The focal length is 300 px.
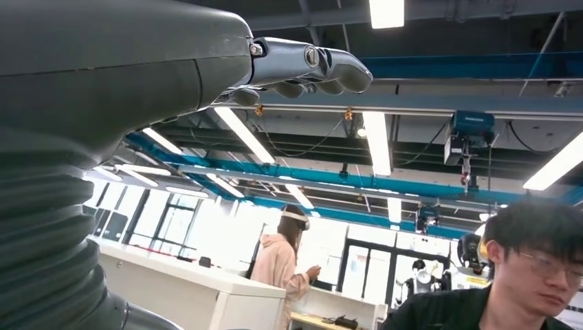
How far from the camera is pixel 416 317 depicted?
0.738 m

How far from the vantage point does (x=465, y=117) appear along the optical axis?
2.343 meters
